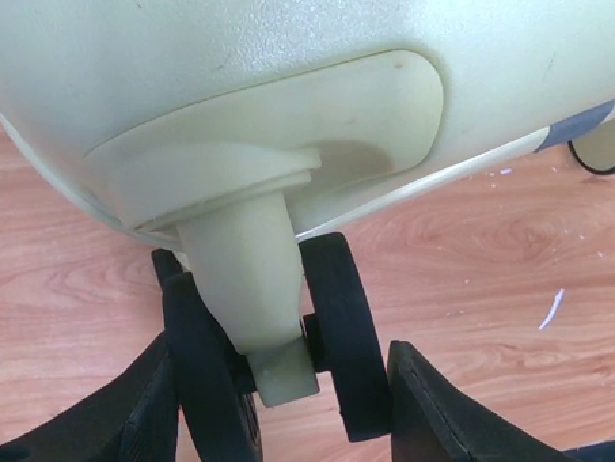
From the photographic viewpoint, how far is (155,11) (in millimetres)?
98

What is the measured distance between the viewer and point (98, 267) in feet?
1.11

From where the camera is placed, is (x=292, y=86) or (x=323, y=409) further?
(x=323, y=409)

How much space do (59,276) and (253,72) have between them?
26.9cm

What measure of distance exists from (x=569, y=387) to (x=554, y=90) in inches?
13.86

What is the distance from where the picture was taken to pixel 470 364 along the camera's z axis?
0.41 m

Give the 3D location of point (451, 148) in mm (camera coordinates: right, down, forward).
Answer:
(33, -19, 137)

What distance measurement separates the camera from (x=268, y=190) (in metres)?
0.12

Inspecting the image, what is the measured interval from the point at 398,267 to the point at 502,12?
0.28 meters

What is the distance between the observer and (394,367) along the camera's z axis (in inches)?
5.19

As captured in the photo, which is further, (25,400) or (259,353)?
(25,400)

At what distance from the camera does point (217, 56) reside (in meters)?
0.10

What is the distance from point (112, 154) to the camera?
109 mm

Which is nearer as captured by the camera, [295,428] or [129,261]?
[129,261]

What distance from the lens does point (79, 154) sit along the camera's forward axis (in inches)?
4.31

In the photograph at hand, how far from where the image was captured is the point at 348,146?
121 millimetres

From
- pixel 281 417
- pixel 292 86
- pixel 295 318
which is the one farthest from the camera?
pixel 281 417

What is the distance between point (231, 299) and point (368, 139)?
4.4 cm

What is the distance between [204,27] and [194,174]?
0.03 metres

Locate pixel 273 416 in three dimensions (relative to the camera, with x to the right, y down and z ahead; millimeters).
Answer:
(-22, 120, 371)

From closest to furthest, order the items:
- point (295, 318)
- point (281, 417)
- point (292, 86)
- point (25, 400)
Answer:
point (292, 86) < point (295, 318) < point (25, 400) < point (281, 417)

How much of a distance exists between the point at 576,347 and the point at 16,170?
392 millimetres

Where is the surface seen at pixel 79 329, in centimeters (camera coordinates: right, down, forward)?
(-13.3, 5.8, 33.8)
